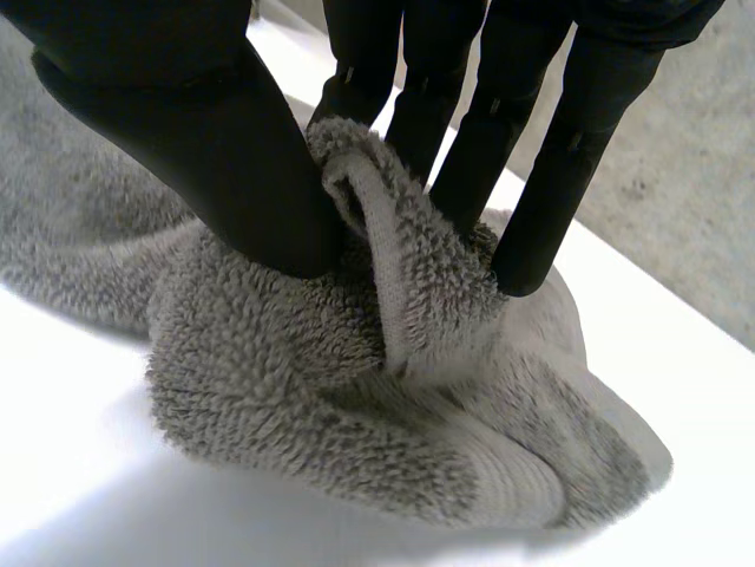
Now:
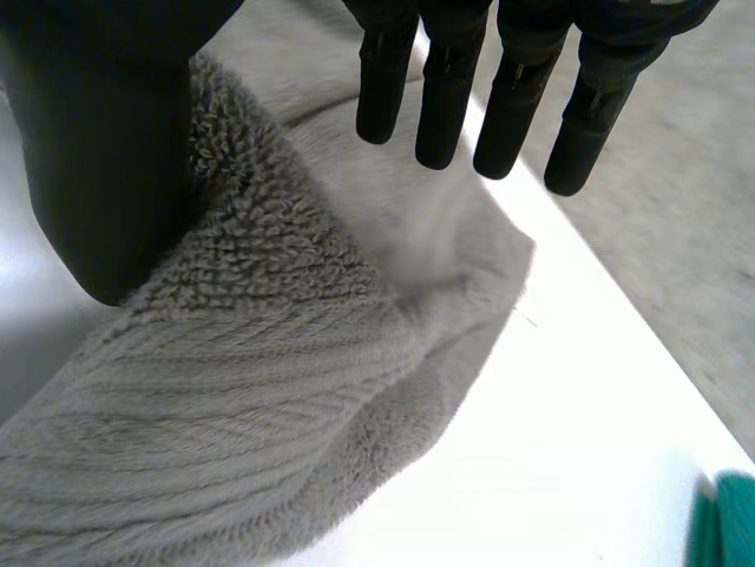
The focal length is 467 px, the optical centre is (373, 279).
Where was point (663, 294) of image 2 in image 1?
[741, 308]
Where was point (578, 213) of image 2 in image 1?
[629, 249]
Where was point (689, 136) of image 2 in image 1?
[717, 156]
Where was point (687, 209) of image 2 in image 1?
[738, 222]
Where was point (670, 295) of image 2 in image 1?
[749, 308]
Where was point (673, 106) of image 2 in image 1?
[692, 135]
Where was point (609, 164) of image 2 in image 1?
[646, 199]
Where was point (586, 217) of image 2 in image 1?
[639, 252]
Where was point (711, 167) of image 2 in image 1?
[749, 178]
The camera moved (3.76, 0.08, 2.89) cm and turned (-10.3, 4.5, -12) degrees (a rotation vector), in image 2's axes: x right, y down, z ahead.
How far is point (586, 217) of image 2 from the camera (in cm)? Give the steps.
Same point in image 1: (639, 252)
Lens distortion: small
Without the rotation = (639, 252) rotated by (10.3, -4.5, 12) degrees = (605, 221)
Disparity in x = 605 − 586 = 19 px
Pixels from centre = 605 − 373 = 232 px
Depth = (focal length × move right − pixels from centre × move ahead) ÷ disparity = (467 × 3.76 − 232 × 2.89) ÷ 19 = (1755.92 − 670.48) ÷ 19 = 1085.44 ÷ 19 = 57.1 cm
